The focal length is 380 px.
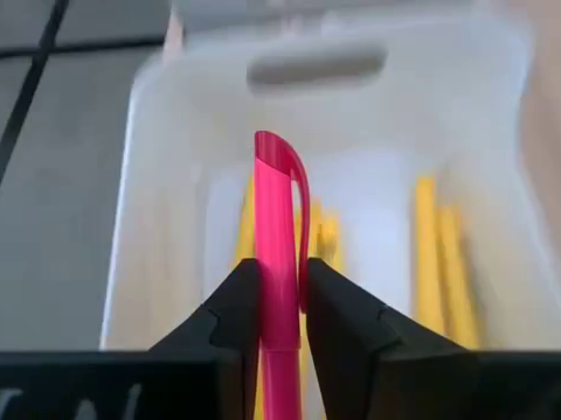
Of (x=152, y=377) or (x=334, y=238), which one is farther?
(x=334, y=238)

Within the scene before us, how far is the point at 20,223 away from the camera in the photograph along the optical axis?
106.8 cm

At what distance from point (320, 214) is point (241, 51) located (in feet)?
0.27

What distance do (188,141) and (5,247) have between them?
1.17 m

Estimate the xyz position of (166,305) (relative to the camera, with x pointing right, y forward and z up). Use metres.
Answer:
(-0.048, 0.154, -0.040)

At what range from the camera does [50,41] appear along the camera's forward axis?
55.23 inches

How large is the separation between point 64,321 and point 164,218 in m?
0.99

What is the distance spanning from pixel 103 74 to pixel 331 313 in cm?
146.6

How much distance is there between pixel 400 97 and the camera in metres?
0.18

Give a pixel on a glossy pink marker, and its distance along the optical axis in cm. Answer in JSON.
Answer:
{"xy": [275, 233], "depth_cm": 9.8}

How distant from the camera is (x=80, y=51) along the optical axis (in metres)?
1.36

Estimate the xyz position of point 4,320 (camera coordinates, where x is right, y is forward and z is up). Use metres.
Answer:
(-0.750, 0.958, -0.300)

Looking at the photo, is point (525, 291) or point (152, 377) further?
point (525, 291)

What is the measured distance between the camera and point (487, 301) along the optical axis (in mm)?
168

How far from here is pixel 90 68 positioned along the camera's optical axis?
131.6cm

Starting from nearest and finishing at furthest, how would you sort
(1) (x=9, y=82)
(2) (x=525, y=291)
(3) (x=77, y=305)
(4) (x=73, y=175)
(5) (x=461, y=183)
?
(2) (x=525, y=291)
(5) (x=461, y=183)
(3) (x=77, y=305)
(4) (x=73, y=175)
(1) (x=9, y=82)

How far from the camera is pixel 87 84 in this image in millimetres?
1282

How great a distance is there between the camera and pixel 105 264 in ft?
3.26
